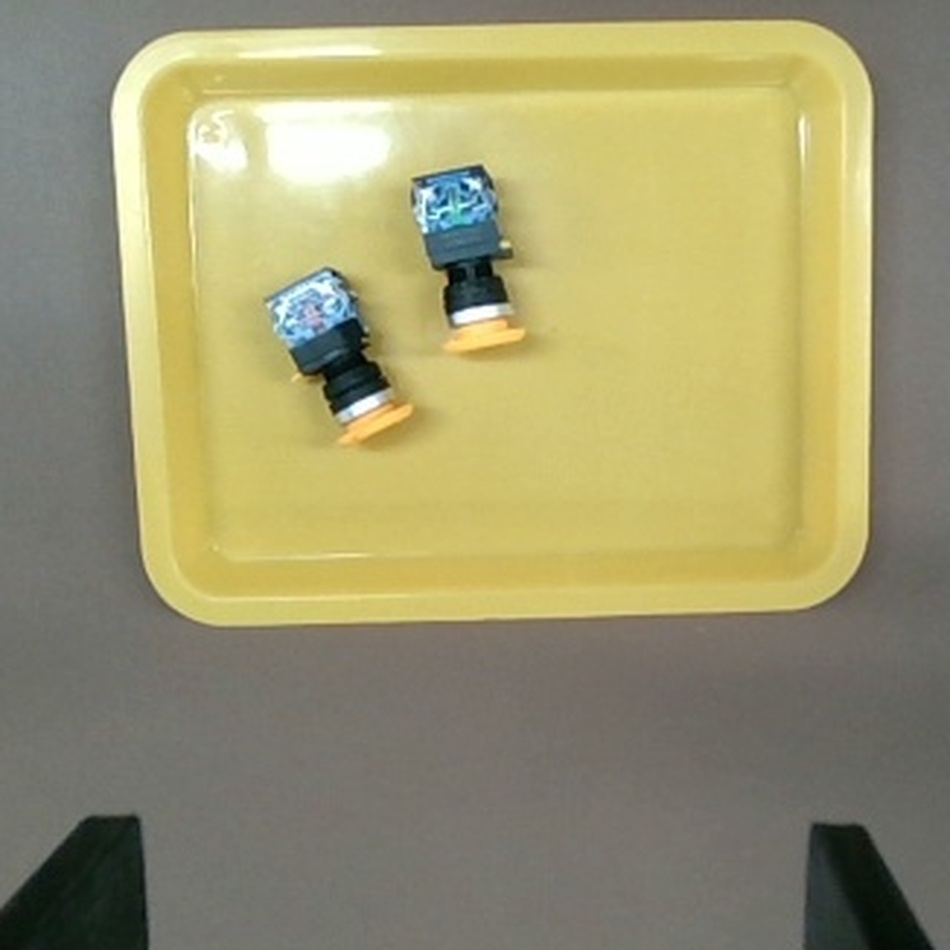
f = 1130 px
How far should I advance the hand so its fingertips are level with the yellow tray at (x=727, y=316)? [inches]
14.9 in from the fingertips.
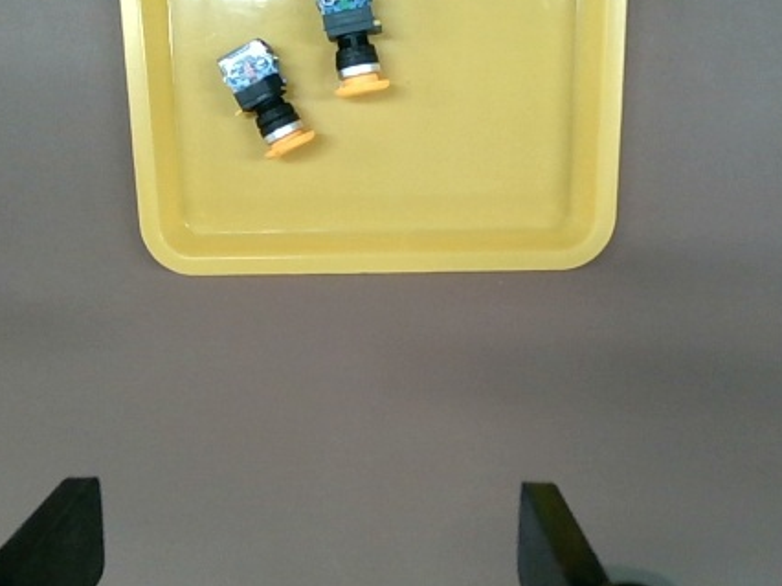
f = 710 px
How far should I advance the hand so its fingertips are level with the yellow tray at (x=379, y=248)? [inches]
13.9 in from the fingertips.
